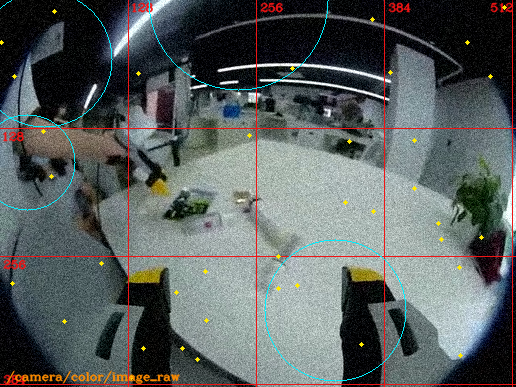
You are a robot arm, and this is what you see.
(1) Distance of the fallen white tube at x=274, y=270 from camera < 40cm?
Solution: yep
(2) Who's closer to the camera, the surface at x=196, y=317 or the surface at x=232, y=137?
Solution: the surface at x=196, y=317
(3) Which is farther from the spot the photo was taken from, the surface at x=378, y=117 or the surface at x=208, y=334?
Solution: the surface at x=378, y=117
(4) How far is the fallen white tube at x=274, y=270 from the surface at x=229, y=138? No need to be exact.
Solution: approx. 293cm
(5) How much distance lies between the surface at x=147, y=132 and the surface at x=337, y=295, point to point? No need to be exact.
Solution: approx. 47cm
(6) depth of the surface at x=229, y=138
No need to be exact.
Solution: approx. 292cm
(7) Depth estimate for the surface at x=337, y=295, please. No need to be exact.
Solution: approx. 23cm
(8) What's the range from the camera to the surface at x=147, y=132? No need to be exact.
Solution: approx. 28cm
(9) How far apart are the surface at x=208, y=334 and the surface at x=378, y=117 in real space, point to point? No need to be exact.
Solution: approx. 555cm
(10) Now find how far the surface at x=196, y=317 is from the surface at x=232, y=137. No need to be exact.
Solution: approx. 296cm
